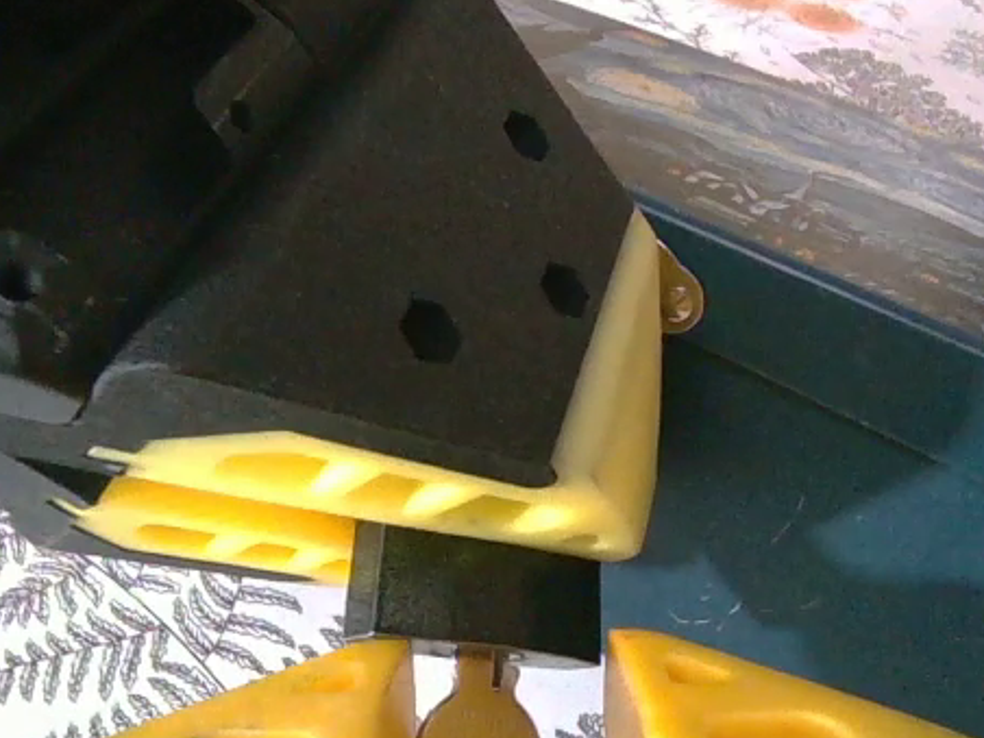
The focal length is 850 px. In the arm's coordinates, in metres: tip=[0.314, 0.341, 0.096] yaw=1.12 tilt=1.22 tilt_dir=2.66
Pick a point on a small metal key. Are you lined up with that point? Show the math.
Small metal key: pixel (477, 732)
Spot straight below the gripper: (511, 675)
Error right in the picture: about -0.004 m
Error up in the picture: about -0.004 m
Picture right, in the arm's axes = (cos(yaw), sin(yaw)) = (cos(1.12), sin(1.12)) = (0.436, 0.900)
Picture up, in the arm's axes = (-sin(yaw), cos(yaw)) = (-0.900, 0.436)
Move = error right * picture right + error up * picture up = -0.004 * (0.436, 0.900) + (-0.004) * (-0.900, 0.436) = (0.002, -0.005) m
New position = tip + move = (0.314, 0.341) + (0.002, -0.005) = (0.316, 0.336) m
Length of the move = sqrt(0.002^2 + (-0.005)^2) = 0.005 m
Lined up (within 0.02 m)? 0.005 < 0.02, so yes
